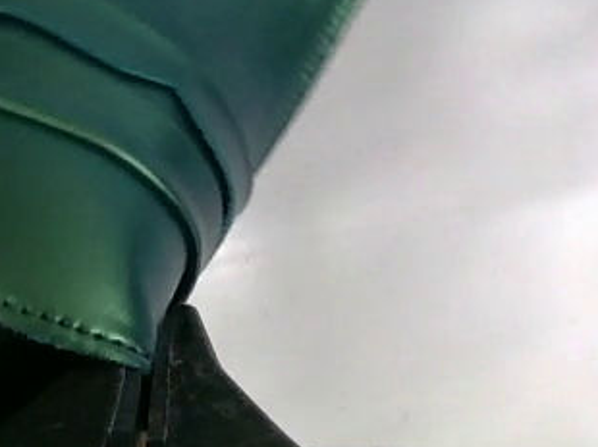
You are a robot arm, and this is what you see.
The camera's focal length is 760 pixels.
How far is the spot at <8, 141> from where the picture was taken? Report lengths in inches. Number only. 4.1
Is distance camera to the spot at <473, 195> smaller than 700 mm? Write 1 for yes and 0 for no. 1
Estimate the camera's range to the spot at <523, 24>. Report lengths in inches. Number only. 12.3
